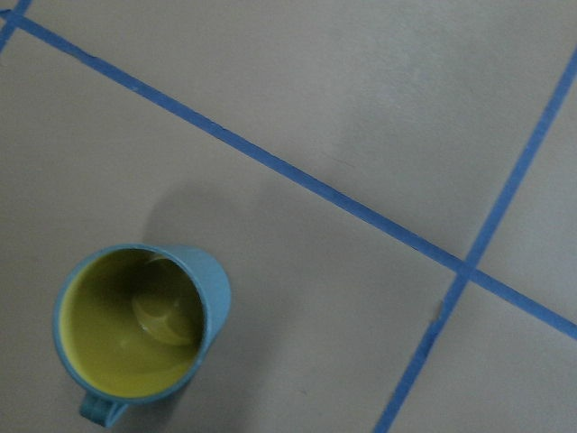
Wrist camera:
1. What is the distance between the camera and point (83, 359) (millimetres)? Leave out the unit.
230
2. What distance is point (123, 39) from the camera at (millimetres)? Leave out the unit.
325
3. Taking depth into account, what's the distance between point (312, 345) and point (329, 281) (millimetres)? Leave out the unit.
48
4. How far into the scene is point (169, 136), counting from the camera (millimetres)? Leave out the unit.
320
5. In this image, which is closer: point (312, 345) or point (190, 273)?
point (190, 273)
